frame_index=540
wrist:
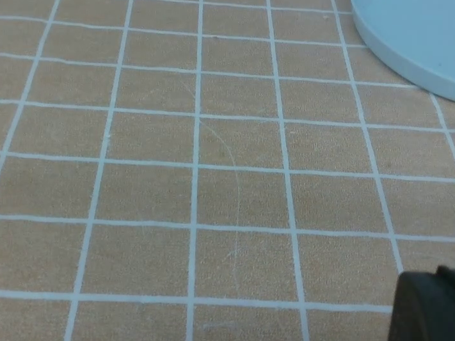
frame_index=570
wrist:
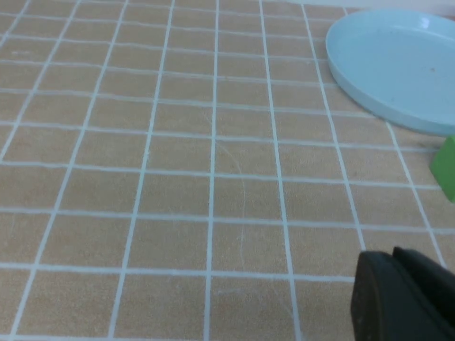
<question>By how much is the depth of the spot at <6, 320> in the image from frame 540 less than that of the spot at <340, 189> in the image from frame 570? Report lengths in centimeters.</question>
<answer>7.4 cm</answer>
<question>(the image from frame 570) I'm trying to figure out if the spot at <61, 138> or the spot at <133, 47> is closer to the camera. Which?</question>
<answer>The spot at <61, 138></answer>
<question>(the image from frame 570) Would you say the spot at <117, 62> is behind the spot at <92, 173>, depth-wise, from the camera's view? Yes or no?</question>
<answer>Yes</answer>
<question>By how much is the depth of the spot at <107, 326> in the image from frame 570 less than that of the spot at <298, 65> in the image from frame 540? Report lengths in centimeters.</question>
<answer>14.8 cm</answer>
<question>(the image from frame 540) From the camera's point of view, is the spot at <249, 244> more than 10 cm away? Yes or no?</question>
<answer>Yes</answer>
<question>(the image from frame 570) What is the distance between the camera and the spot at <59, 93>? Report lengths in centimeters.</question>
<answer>Approximately 31.9 cm</answer>
